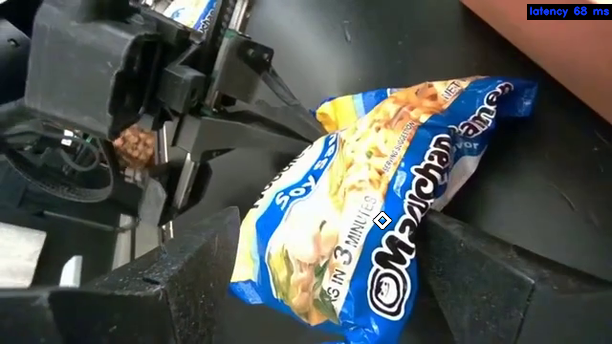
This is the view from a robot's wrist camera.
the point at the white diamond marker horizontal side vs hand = Right
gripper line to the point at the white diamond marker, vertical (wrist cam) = Up by 9 mm
